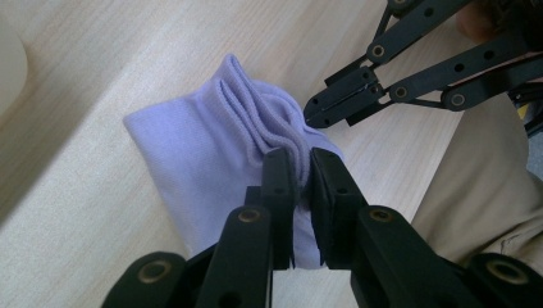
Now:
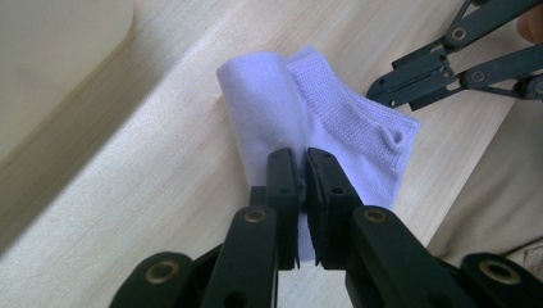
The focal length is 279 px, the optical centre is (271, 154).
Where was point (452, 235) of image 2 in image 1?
[429, 234]
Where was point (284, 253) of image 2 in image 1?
on the gripper
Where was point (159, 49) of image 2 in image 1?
[68, 97]
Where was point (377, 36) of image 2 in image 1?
[315, 51]
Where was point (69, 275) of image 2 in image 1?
out of view
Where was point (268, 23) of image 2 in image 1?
[191, 53]
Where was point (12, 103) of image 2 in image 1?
out of view
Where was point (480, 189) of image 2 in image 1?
[452, 185]
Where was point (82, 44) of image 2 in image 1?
out of view
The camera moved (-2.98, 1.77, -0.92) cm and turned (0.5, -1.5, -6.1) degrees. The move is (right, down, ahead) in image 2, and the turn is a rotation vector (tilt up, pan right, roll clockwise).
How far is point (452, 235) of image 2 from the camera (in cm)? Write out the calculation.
Same point in image 1: (429, 234)
Lens distortion: small
Corrected for the turn = (429, 234) rotated by (-0.5, 1.5, 6.1) degrees = (429, 255)
Parallax in x = 429 - 452 = -23 px
Pixels from centre = 429 - 271 = 158 px
Depth = (focal length * move right - pixels from centre * move ahead) / parallax = (279 * (-2.98) - 158 * (-0.92)) / (-23) = (-831.42 - (-145.36)) / (-23) = -686.06 / (-23) = 29.8 cm
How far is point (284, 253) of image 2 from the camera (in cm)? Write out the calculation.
Same point in image 1: it moves with the camera, so can't triangulate
Depth by eye ≈ 7.7 cm
